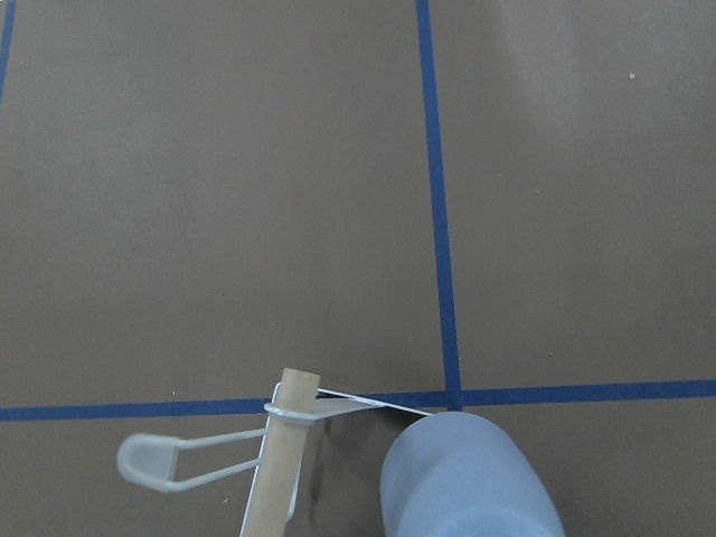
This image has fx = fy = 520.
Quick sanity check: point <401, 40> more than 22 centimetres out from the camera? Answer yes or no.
Yes.
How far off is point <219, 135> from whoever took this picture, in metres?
0.424 metres.
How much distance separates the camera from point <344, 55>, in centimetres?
41.7 centimetres.
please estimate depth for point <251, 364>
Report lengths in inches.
14.7 inches.
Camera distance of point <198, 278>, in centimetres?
39.9 centimetres.
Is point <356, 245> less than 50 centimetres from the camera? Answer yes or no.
Yes.
